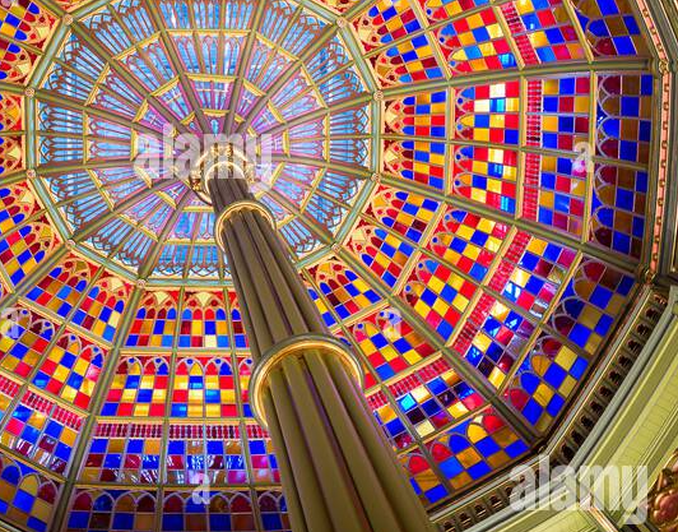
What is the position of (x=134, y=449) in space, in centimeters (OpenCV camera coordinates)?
(-400, 356, 1852)

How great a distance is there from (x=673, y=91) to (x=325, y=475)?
9276mm

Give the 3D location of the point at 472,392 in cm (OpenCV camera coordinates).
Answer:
(240, 233, 1868)

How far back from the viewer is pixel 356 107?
19750 mm

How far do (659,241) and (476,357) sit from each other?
427cm

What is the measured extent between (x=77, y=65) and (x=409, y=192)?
7192 millimetres

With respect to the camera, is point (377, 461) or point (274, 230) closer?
point (377, 461)

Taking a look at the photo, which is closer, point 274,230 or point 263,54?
point 274,230

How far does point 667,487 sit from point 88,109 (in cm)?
1224

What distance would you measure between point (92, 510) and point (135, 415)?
2.14 metres

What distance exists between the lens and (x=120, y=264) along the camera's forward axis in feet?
64.8

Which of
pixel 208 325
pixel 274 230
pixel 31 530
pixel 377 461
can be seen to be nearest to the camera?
pixel 377 461

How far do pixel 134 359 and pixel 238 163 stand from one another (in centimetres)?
479

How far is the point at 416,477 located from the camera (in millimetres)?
18298

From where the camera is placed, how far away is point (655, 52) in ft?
50.2

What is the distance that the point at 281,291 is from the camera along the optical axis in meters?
12.2

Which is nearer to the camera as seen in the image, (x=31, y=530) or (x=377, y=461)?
(x=377, y=461)

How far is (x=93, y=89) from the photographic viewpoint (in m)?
19.1

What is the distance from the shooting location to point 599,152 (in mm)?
16998

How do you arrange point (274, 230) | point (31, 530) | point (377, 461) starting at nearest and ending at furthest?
point (377, 461) → point (274, 230) → point (31, 530)

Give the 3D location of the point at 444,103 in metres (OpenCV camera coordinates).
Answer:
(1.99, -3.18, 19.13)

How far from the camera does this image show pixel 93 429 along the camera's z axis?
721 inches

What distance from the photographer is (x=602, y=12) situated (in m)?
16.1
